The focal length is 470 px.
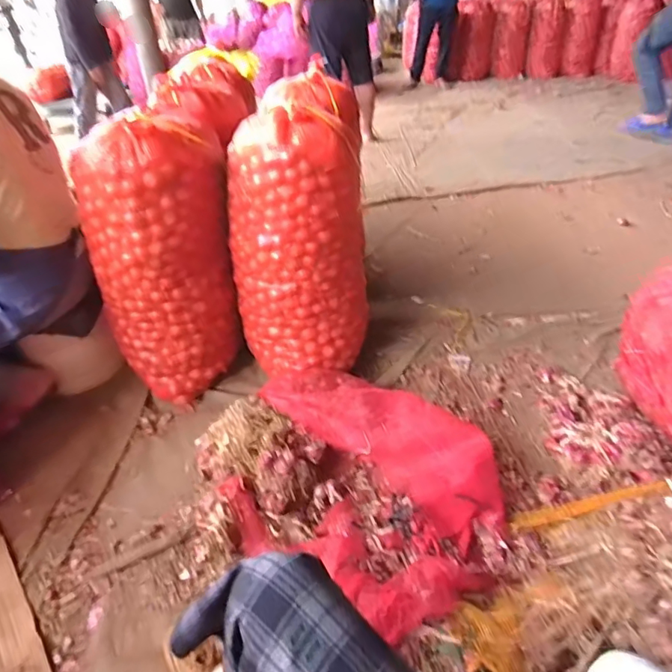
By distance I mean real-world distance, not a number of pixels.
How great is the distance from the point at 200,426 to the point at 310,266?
54.8 cm

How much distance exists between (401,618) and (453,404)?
0.65 m

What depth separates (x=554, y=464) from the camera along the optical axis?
1.18 m

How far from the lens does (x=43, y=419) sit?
1368mm

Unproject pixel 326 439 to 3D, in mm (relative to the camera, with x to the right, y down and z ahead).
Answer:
(-23, 257, 1159)

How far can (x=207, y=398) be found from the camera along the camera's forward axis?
1.39 metres

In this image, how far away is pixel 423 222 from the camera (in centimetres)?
263.4

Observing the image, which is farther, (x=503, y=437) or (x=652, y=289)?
(x=503, y=437)

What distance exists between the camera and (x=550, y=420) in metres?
1.28

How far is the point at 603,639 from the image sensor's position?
2.283 feet

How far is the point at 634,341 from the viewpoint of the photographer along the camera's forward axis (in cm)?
108.1

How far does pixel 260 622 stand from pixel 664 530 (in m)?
0.75

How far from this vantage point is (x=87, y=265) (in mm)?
1258

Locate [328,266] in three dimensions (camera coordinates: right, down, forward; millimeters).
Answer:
(-20, -180, 1214)

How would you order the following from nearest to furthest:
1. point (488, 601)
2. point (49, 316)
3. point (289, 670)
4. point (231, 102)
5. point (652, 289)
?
point (289, 670) < point (488, 601) < point (652, 289) < point (49, 316) < point (231, 102)

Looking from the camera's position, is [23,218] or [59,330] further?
[59,330]

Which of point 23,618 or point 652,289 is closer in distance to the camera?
point 23,618

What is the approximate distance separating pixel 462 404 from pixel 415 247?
110.1cm

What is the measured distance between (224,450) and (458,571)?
1.886ft

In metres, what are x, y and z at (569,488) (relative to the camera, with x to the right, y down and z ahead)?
(0.562, 0.366, 1.122)

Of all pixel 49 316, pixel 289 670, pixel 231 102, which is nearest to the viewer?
pixel 289 670

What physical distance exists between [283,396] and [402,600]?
557 millimetres

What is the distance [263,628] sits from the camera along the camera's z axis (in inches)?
18.78
